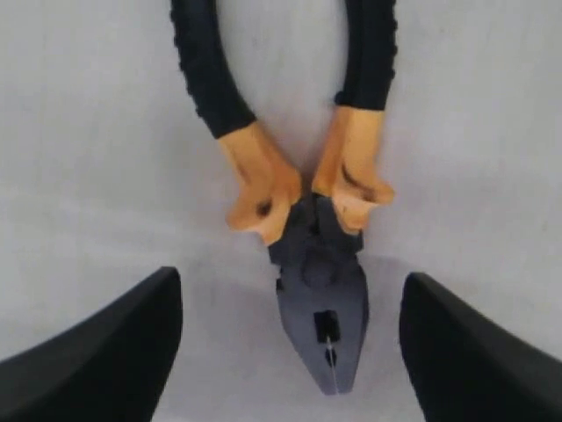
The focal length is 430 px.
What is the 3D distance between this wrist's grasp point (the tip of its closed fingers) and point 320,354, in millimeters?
18

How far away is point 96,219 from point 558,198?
139 mm

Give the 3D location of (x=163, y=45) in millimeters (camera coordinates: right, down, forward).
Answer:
(-31, -39, 114)

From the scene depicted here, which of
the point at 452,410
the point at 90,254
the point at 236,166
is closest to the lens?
the point at 452,410

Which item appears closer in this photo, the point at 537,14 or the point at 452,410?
the point at 452,410

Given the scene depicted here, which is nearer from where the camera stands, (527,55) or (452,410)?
(452,410)

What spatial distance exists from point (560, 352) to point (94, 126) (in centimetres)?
16.8

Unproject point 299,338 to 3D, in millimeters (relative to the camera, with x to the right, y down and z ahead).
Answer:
(5, 42, 126)

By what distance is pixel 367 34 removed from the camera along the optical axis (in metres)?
0.11

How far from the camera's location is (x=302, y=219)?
0.380ft

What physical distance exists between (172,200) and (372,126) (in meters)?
0.06

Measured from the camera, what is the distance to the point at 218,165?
0.12 metres

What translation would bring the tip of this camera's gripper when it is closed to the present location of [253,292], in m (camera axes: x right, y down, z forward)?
(-0.010, -0.003, 0.017)

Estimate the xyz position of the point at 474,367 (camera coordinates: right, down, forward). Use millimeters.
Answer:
(33, 29, 73)

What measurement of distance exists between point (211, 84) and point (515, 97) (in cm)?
8.4

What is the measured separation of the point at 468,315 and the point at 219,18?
0.303ft

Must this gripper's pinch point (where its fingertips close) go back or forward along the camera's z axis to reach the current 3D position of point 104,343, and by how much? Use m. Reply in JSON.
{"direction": "back", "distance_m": 0.043}

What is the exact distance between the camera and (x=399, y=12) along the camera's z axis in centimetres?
11.4

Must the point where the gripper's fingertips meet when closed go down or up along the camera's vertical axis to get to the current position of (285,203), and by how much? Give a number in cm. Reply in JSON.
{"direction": "up", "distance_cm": 3.1}

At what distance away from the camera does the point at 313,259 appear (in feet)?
0.39

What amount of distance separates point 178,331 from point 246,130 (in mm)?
53

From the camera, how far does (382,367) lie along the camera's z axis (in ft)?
0.48

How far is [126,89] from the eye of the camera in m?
0.12

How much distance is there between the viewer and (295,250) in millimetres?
118

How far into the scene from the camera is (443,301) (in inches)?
3.85

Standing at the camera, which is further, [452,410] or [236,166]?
[236,166]

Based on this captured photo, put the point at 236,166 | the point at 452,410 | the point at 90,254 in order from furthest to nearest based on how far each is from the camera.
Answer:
the point at 90,254 → the point at 236,166 → the point at 452,410
